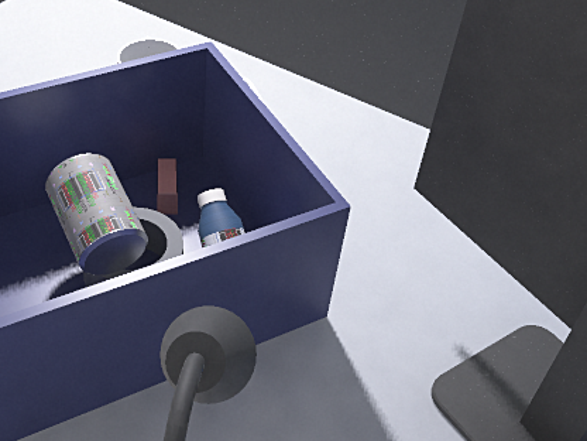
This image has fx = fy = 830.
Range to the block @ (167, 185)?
98.0 cm.
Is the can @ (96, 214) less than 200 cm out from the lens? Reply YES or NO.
YES.
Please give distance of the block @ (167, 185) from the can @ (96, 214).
17.7 cm.
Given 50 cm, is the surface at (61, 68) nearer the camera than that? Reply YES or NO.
NO.
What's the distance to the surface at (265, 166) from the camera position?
91.3 cm.
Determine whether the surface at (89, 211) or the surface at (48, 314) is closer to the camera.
The surface at (48, 314).
